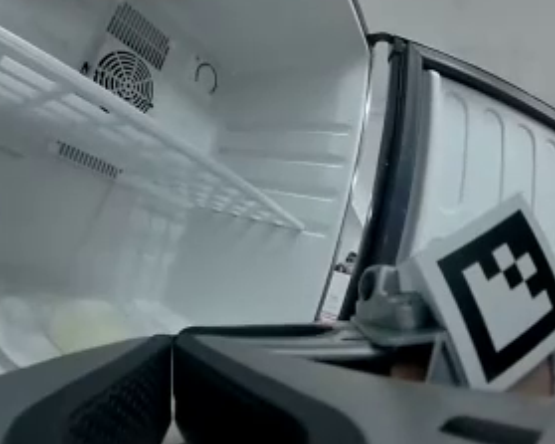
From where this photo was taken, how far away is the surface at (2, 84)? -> 108 mm.
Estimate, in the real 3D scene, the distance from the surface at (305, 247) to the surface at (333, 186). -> About 75 mm, straight-line.
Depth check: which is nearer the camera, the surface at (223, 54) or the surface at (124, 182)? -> Pretty sure it's the surface at (124, 182).
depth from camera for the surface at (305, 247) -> 350 mm.
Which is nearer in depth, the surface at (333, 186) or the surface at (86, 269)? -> I'd say the surface at (86, 269).
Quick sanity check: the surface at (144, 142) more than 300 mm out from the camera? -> No
